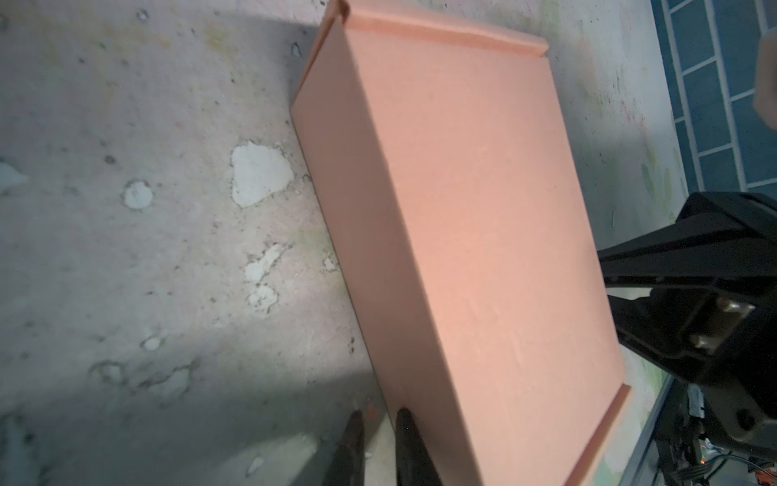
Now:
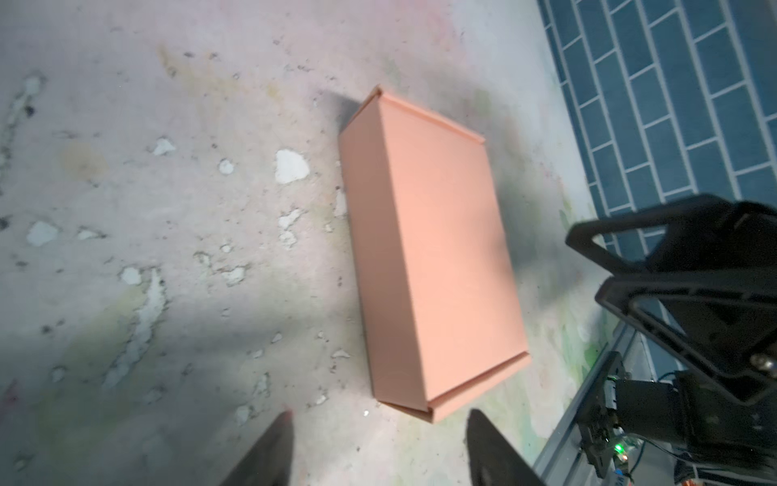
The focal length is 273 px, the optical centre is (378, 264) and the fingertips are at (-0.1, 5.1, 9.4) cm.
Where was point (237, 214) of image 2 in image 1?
[167, 278]
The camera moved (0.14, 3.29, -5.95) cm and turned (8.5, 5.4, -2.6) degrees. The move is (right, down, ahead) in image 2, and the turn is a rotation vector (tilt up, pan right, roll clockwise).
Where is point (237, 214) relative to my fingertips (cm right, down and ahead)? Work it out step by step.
Match in image 1: (167, 278)
Lens distortion: small
Without the rotation = (167, 278) rotated by (-8.5, -5.4, 2.6) degrees = (117, 311)
Parallax in x = 117 - 237 = -120 px
Pixels from centre = 117 - 378 = -261 px
Depth = (focal length × move right - pixels from centre × move ahead) / parallax = (273 × 0.14 - (-261) × (-5.95)) / (-120) = (38.22 - 1552.95) / (-120) = -1514.73 / (-120) = 12.6 cm
Right of the camera = (x - centre x) × depth / focal length = (237 - 378) × 12.6 / 273 = -6.5 cm
Down from the camera = (y - centre y) × depth / focal length = (214 - 264) × 12.6 / 273 = -2.3 cm
Offset = (right, down, depth) - fingertips = (-6.5, -2.3, 12.6) - (-0.1, 5.1, 9.4) = (-6.4, -7.4, 3.2) cm
Between the fingers? no
